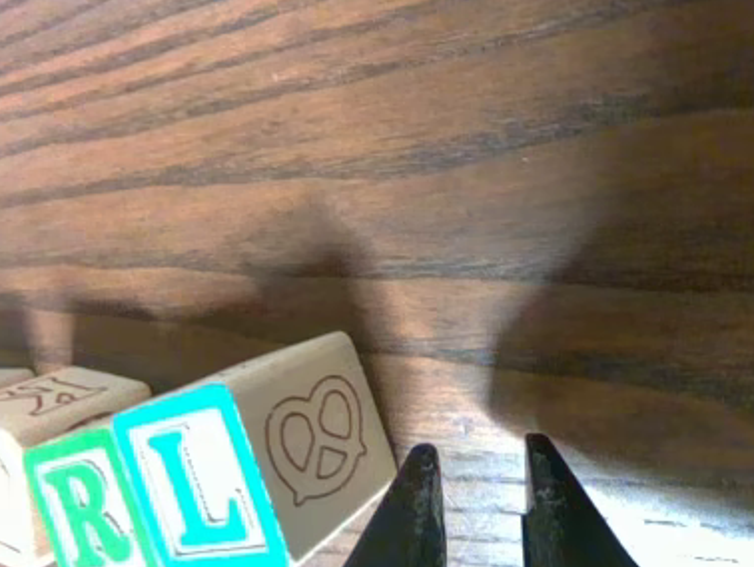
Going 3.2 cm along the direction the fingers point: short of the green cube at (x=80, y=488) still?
no

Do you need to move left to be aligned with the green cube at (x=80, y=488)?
yes

